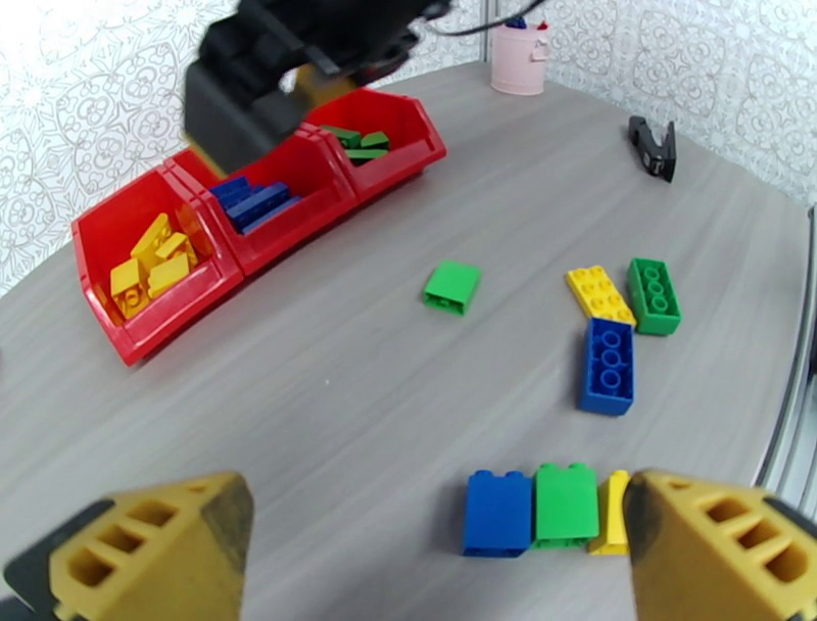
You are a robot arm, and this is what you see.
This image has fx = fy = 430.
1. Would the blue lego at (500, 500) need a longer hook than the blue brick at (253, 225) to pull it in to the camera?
No.
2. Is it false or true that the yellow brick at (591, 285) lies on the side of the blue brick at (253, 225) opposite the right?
False.
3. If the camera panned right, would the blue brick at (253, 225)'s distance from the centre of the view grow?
Yes.
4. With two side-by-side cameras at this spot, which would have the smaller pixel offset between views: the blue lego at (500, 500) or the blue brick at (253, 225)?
The blue brick.
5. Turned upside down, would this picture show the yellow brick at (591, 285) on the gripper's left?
Yes.
